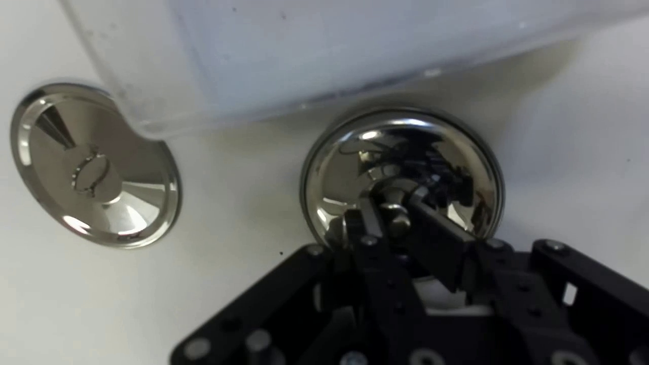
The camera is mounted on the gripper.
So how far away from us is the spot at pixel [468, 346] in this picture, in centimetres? 8.8 centimetres
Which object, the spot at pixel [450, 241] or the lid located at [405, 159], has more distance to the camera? the lid located at [405, 159]
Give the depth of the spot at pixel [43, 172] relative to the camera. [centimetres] 22.2 centimetres
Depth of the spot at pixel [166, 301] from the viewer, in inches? 10.1 inches
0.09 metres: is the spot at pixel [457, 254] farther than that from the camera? yes
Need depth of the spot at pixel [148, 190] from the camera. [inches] 8.5 inches
